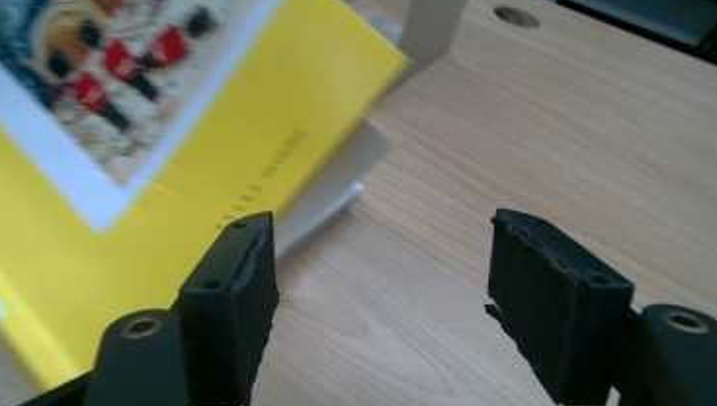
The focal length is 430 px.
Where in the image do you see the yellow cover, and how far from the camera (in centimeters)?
(129, 123), 13.7 centimeters

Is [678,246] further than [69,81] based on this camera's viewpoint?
Yes

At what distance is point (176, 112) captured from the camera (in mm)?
138

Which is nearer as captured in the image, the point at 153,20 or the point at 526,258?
the point at 526,258

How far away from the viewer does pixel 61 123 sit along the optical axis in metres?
0.139

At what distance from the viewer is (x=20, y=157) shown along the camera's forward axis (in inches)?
5.40

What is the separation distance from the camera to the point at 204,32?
13.6cm

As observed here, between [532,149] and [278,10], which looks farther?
[532,149]

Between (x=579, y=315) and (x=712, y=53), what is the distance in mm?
1716

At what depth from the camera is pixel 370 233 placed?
8.22 inches

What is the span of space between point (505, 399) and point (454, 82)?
9.24 inches

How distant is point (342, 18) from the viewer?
0.140 metres

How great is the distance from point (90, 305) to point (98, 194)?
36 mm

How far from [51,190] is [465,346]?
16.4cm

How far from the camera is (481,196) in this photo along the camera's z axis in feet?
0.799

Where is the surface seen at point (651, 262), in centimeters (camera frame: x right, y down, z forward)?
(15.9, 3.2, 23.2)

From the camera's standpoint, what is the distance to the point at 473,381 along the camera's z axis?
0.545 feet

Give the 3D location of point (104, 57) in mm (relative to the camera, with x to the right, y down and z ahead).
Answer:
(-83, -48, 136)
